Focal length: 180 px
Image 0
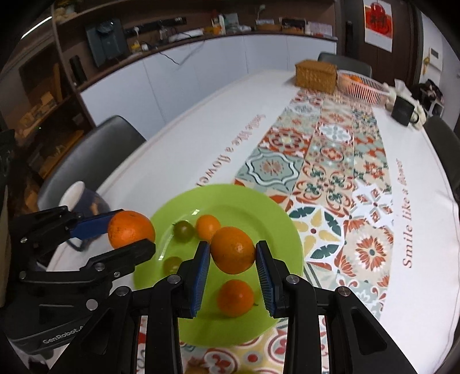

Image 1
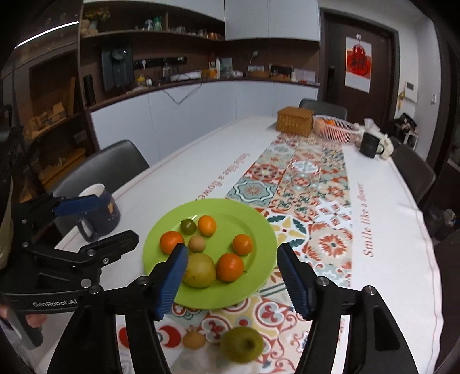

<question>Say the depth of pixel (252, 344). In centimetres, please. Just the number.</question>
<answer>13.9</answer>
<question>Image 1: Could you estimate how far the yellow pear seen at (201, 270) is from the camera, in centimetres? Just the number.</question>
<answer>20.8</answer>
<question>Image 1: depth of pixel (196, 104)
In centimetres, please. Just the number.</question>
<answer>127.1</answer>
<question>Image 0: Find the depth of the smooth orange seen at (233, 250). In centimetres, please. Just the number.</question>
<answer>10.7</answer>
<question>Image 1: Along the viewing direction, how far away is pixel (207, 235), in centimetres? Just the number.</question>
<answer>29.8</answer>
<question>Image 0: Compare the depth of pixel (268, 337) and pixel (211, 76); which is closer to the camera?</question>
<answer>pixel (268, 337)</answer>
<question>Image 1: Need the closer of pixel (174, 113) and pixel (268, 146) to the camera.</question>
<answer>pixel (268, 146)</answer>
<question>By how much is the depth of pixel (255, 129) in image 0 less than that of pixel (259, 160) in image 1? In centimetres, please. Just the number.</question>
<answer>14.8</answer>
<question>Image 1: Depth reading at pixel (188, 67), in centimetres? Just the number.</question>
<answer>149.8</answer>
